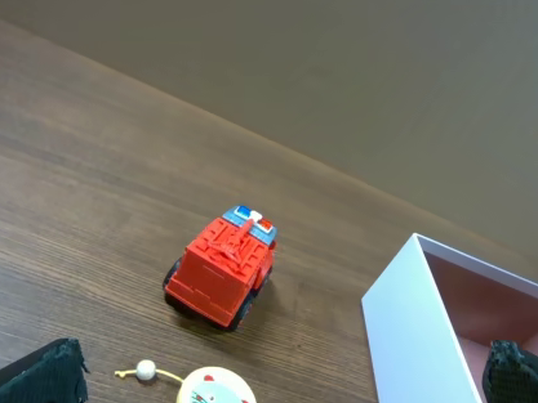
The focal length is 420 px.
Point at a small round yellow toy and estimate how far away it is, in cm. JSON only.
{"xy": [214, 398], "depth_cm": 25.7}
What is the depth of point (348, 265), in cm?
45.1
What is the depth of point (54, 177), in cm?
36.0
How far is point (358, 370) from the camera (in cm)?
33.7
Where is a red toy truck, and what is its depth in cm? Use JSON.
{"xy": [217, 276], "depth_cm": 27.0}
